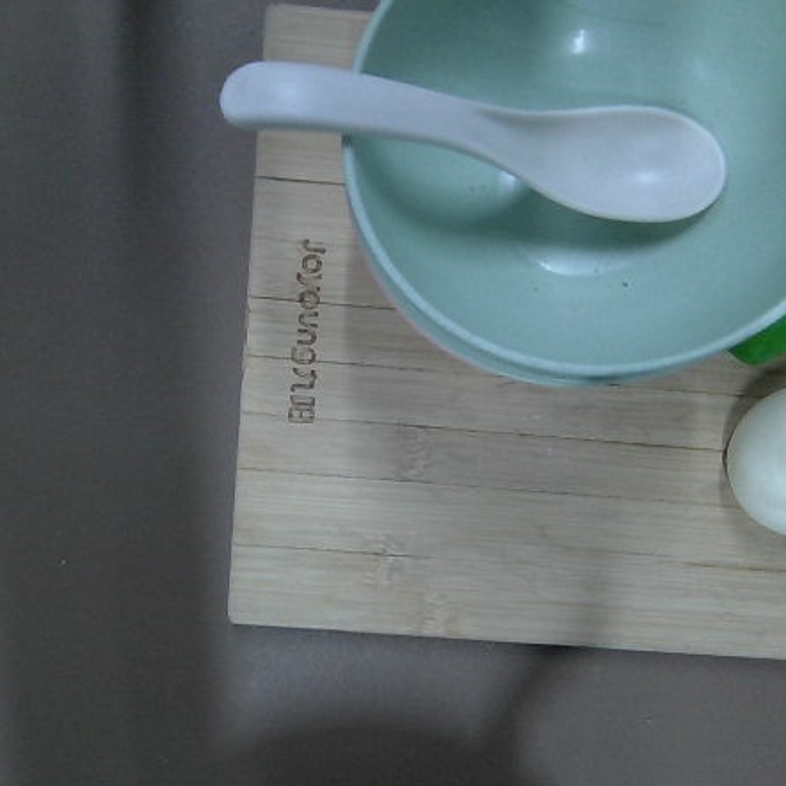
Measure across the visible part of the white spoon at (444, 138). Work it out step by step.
True size ≈ 15.0 cm
Edges: (222, 111), (725, 174)
Size in the image = √((725 - 222)² + (174 - 111)²) = 507 px
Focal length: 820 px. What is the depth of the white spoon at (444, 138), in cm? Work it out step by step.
Depth = focal length × true size / size in the image = 820 × 15.0 / 507 = 24.3 cm
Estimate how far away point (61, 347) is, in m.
0.33
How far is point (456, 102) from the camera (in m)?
0.23
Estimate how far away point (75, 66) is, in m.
0.32
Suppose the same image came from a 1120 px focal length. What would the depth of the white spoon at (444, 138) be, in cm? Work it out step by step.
Depth = focal length × true size / size in the image = 1120 × 15.0 / 507 = 33.1 cm
